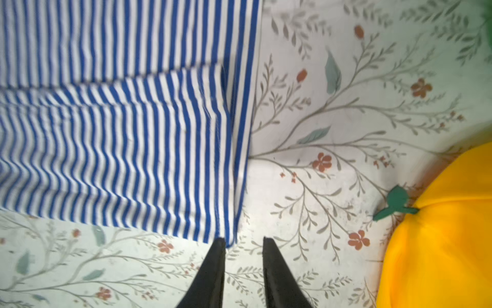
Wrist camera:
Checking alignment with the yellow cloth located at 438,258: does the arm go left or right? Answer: I'm going with right.
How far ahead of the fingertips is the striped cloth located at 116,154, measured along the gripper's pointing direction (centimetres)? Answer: Approximately 7.4 cm.
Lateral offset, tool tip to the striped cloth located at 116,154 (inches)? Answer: Something like 4.6 in to the left.
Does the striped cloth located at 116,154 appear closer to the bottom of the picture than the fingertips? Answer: No.
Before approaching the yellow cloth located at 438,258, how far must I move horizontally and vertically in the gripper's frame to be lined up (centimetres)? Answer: Go 14.5 cm to the right and 3.6 cm down.
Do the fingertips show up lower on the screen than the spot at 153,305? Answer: No.
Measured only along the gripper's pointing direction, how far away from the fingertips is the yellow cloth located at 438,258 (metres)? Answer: 0.020 m more.
